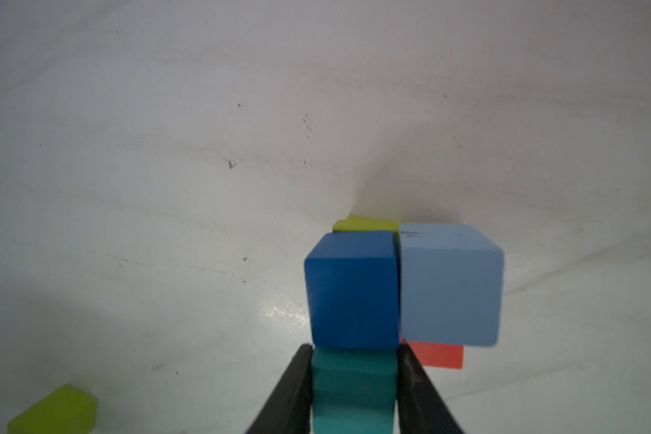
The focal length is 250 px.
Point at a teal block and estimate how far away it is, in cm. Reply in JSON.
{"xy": [352, 390], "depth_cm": 8.2}
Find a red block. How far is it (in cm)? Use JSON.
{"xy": [441, 356], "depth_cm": 11.2}
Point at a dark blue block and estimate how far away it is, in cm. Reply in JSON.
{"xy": [352, 289], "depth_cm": 8.0}
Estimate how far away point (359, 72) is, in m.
0.125
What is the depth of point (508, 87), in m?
0.117
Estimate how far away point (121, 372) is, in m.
0.183
